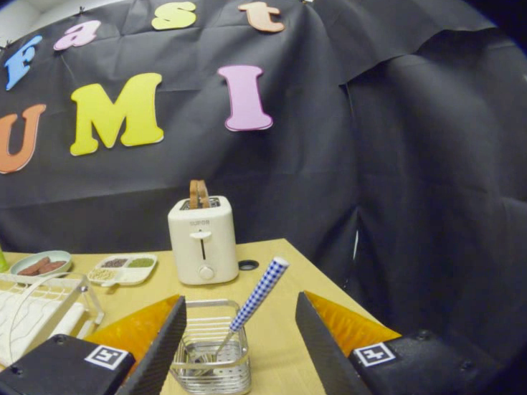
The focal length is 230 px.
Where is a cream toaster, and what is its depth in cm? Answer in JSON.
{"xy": [201, 226], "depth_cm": 40.4}
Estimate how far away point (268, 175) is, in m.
0.770
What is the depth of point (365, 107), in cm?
64.1
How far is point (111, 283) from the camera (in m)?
0.421
